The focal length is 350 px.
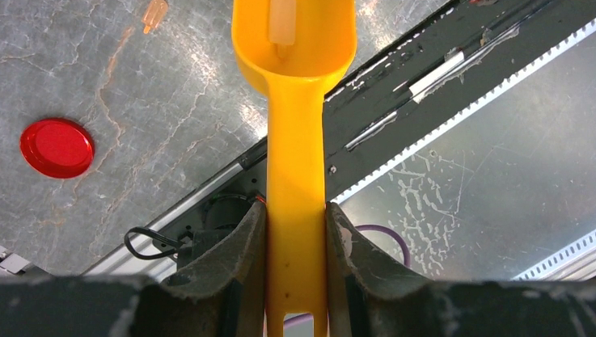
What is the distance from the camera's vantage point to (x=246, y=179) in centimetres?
41.0

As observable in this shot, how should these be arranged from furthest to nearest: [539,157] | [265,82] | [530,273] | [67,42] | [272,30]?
[530,273], [539,157], [67,42], [272,30], [265,82]

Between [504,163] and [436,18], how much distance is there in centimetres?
22.7

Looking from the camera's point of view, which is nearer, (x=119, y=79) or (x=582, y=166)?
(x=119, y=79)

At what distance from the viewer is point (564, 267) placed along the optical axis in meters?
0.603

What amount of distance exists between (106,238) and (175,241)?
0.265 feet

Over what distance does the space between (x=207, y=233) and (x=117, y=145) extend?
148 millimetres

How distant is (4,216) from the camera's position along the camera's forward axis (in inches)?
15.23

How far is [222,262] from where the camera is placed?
3.35 inches

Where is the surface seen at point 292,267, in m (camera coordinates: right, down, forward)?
(-0.002, 0.035, 0.125)

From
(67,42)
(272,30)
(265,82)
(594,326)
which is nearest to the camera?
(594,326)

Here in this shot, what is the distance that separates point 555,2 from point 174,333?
487mm

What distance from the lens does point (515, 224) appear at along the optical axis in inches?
20.81

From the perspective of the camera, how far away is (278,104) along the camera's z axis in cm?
15.1

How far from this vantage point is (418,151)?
1.427 ft

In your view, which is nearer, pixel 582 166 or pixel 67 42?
pixel 67 42

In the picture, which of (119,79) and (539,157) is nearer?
(119,79)

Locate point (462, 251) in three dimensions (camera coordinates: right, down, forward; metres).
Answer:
(0.255, 0.129, 0.536)

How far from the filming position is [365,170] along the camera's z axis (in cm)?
43.4

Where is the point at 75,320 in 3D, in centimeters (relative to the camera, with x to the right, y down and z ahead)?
(-2.0, 1.4, 3.2)

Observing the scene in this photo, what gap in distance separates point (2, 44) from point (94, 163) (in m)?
0.132

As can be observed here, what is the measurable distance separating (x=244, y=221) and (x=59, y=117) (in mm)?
324

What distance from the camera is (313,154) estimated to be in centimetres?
14.3
